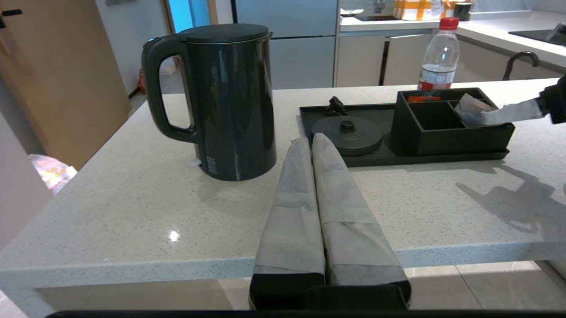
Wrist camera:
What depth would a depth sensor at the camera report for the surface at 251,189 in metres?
0.47 m.

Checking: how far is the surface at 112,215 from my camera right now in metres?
0.43 m.

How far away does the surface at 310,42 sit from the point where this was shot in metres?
1.87 m.

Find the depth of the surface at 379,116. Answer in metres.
0.68 m.

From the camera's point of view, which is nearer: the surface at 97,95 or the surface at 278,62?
The surface at 278,62.

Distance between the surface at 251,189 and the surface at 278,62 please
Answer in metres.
1.60 m.

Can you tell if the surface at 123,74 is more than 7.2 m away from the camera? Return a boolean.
False

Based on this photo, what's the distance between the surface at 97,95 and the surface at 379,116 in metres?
2.37 m.

